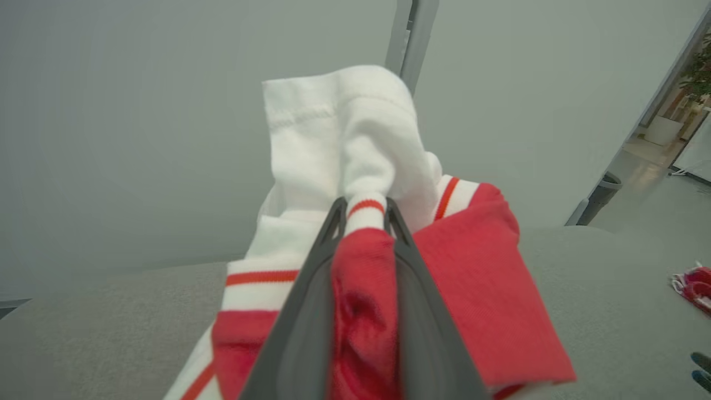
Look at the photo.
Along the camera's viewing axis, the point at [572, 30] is 54.4 cm out.
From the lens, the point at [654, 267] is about 51.3 cm away.
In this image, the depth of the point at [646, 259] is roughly 53.5 cm.
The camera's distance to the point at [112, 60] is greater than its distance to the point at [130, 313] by 10.8 cm.
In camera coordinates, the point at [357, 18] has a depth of 45.2 cm.
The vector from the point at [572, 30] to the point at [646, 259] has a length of 50.4 cm.
